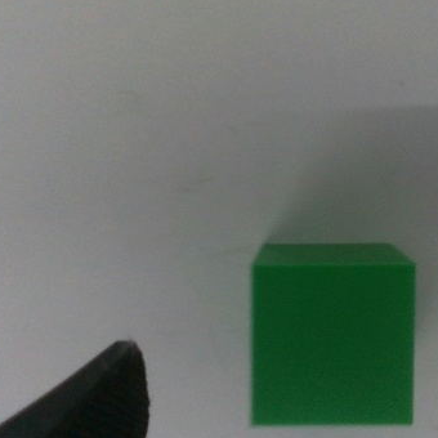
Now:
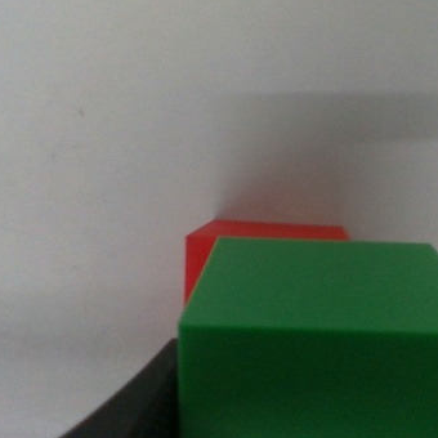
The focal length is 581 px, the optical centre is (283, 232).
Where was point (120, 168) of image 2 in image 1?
out of view
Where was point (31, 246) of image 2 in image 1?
out of view
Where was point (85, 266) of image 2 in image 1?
out of view
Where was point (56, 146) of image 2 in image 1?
out of view
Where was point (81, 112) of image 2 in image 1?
out of view
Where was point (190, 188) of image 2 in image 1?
out of view
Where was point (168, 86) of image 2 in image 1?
out of view
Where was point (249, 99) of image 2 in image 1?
out of view
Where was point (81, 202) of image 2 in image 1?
out of view
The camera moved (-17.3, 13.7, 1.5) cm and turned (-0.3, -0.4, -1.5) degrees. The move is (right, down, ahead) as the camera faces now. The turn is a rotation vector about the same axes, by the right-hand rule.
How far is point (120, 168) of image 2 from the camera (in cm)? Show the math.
Same point in image 1: out of view, so can't triangulate
Depth ≈ 21.5 cm
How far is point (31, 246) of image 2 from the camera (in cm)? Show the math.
Same point in image 1: out of view, so can't triangulate
Depth ≈ 21.8 cm
